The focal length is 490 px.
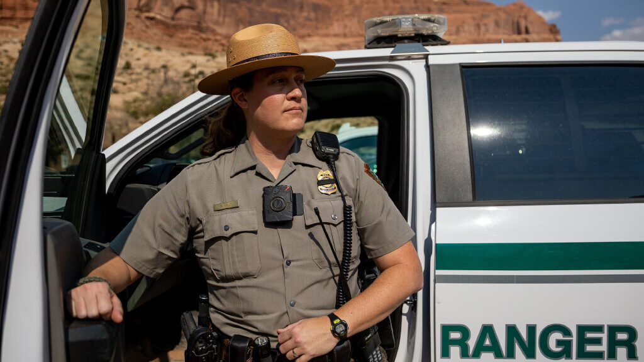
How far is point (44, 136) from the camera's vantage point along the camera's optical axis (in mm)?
1056

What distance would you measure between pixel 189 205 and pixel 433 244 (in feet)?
2.67

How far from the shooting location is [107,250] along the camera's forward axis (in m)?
1.52

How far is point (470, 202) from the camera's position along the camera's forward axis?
5.52ft

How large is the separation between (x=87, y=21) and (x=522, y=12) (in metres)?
65.9

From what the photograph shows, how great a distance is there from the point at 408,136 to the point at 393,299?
25.8 inches

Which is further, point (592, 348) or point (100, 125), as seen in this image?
point (100, 125)

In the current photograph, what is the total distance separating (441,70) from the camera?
74.0 inches

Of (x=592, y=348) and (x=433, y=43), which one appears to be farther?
(x=433, y=43)

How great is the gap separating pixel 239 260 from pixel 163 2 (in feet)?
153

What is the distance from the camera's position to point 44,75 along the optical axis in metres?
1.04

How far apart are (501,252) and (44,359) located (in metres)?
1.30

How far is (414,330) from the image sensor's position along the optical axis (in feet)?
5.50

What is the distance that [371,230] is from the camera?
162 centimetres

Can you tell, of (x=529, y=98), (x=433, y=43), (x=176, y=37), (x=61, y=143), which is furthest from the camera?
(x=176, y=37)

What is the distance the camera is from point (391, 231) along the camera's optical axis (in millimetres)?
1602

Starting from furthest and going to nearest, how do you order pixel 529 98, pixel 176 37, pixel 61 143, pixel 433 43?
pixel 176 37 > pixel 433 43 > pixel 529 98 > pixel 61 143

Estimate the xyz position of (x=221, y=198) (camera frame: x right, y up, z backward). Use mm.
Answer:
(-327, -56, -1588)

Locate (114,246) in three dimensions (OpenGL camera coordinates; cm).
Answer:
(-65, -21, -153)

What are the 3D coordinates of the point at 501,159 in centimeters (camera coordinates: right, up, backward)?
(63, 7, -172)

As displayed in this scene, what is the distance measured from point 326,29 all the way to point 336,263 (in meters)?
54.3

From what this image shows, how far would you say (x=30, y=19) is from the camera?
3.37 ft

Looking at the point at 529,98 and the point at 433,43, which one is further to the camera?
the point at 433,43
